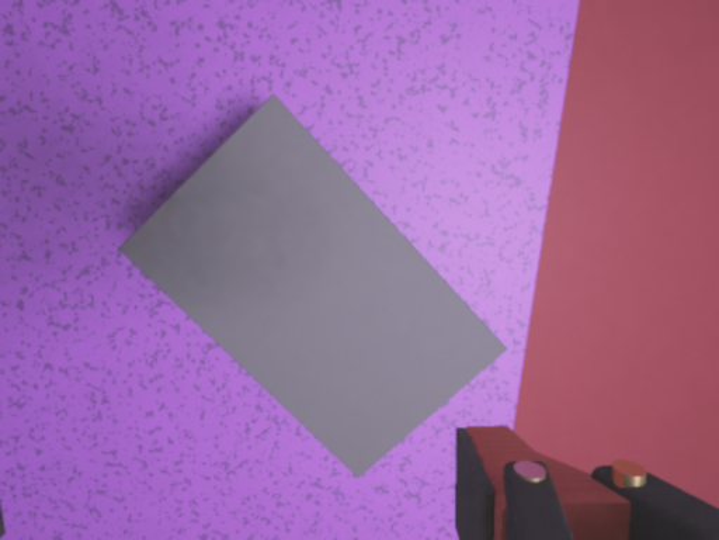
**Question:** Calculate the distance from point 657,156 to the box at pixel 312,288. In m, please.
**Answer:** 1.299 meters.

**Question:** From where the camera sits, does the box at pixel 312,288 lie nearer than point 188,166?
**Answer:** Yep.

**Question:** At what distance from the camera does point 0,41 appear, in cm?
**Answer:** 36.8 centimeters.

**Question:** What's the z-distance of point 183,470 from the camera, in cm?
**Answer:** 43.7 centimeters.

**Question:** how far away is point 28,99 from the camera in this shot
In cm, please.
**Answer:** 37.6 centimeters.

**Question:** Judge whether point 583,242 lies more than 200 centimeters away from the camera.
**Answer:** Nope.

